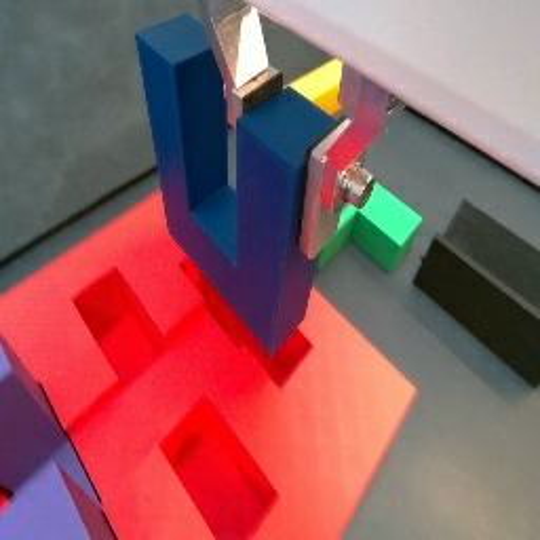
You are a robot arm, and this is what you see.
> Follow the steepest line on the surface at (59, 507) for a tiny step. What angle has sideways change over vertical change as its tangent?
approximately 86°
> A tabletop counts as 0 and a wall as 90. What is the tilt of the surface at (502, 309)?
approximately 89°
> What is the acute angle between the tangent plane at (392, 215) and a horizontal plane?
approximately 1°
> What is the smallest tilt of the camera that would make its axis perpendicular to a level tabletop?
approximately 42°
